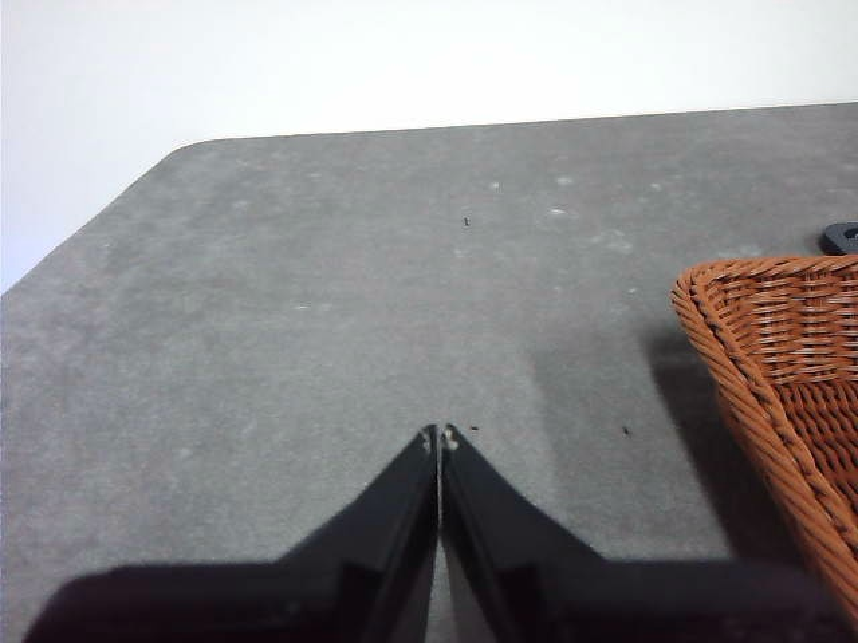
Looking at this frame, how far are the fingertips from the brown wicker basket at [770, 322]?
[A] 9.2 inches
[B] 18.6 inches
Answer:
A
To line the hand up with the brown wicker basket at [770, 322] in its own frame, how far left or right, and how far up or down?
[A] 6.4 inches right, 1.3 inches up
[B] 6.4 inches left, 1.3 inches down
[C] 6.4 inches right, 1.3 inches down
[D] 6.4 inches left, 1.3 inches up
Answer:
C
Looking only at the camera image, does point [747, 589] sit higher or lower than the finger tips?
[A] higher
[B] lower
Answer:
B
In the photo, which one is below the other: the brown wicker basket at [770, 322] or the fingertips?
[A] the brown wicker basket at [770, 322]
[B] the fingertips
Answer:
B
